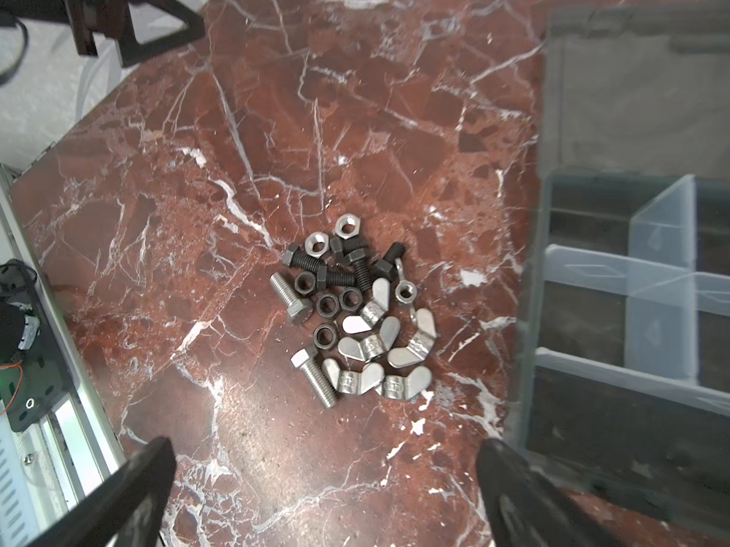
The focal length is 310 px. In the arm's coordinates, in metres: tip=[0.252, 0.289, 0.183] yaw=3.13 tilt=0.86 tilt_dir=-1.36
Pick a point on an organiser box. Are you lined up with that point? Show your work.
Organiser box: pixel (654, 293)
Going straight down, the gripper lands at: (371, 418)
Error right in the image: about 0.190 m
Error up in the image: about 0.073 m
Image right, in the arm's axes = (cos(yaw), sin(yaw)) = (cos(3.13), sin(3.13)) = (-1.000, 0.012)
Image up, in the arm's axes = (-sin(yaw), cos(yaw)) = (-0.012, -1.000)
Move = error right * image right + error up * image up = 0.190 * (-1.000, 0.012) + 0.073 * (-0.012, -1.000) = (-0.191, -0.071) m
Target = tip + move = (0.252, 0.289) + (-0.191, -0.071) = (0.061, 0.218) m
Length of the move = sqrt((-0.191)^2 + (-0.071)^2) = 0.204 m
Lined up (within 0.02 m)? 0.204 >= 0.02, so no
